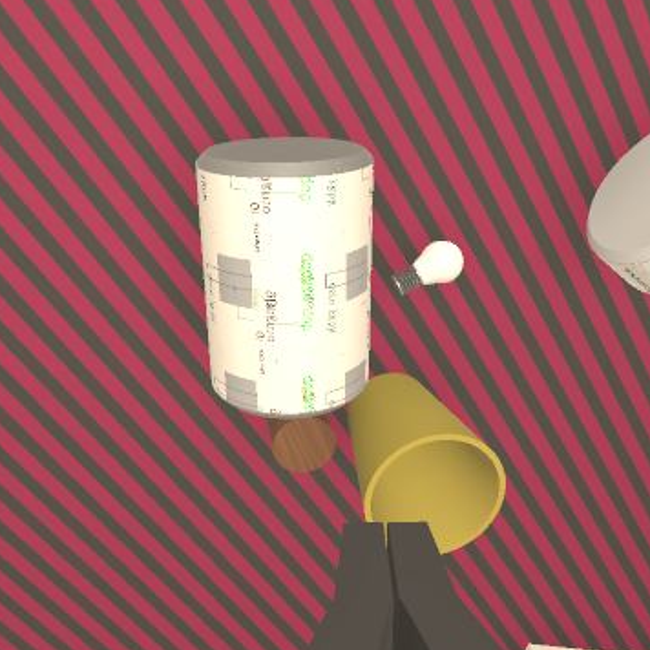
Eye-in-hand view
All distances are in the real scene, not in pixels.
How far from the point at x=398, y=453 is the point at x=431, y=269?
roughly 9 centimeters
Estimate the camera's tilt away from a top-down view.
roughly 25°
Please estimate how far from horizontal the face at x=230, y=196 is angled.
roughly 43°
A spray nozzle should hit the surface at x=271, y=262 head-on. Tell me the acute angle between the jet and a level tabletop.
roughly 73°
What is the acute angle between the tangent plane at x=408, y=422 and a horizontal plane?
roughly 83°
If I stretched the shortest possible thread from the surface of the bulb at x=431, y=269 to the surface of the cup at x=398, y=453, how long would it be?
roughly 5 centimeters
